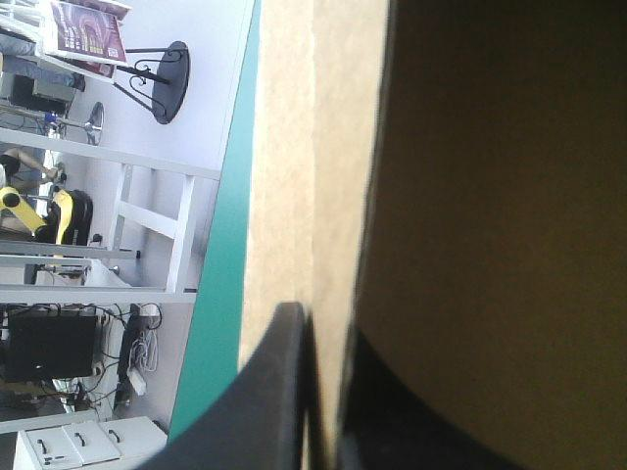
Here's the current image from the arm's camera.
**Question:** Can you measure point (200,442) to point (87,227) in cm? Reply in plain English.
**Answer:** A string stretched from point (200,442) to point (87,227) would measure 369.0 cm.

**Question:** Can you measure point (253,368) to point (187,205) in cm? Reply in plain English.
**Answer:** A string stretched from point (253,368) to point (187,205) would measure 175.0 cm.

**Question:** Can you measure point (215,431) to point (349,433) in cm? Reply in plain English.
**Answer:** A string stretched from point (215,431) to point (349,433) would measure 1.9 cm.

